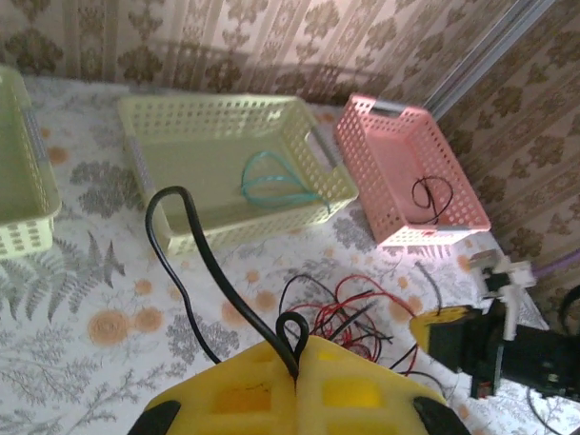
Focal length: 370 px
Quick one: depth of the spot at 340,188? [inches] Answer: Roughly 22.5in
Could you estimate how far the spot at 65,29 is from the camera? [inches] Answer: Roughly 20.2in
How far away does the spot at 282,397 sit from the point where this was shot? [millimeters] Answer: Roughly 65mm
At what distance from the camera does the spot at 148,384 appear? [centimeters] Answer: Roughly 38.4cm
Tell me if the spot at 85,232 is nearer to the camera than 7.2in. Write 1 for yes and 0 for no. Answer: 0
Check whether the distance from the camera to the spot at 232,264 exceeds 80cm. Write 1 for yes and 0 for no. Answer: 0
